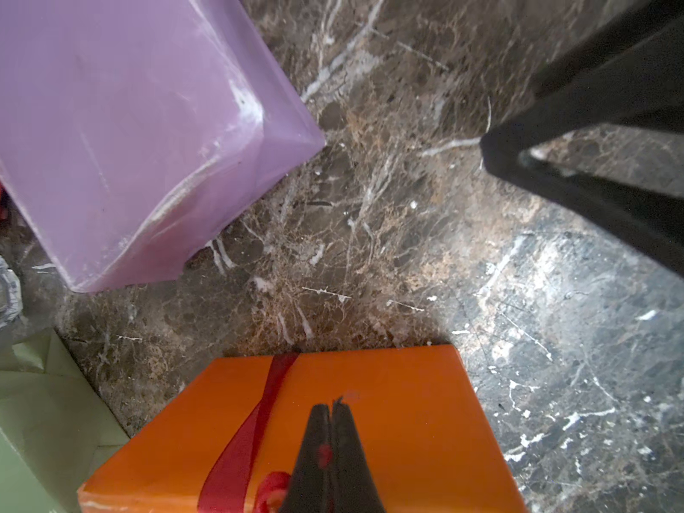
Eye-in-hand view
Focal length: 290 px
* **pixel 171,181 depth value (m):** 0.11
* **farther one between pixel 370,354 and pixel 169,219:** pixel 370,354
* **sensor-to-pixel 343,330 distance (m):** 0.20
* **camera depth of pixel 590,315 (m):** 0.17
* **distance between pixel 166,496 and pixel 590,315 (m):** 0.23
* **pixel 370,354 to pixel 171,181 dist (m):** 0.15
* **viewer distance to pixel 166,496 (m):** 0.11
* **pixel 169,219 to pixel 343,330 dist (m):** 0.13
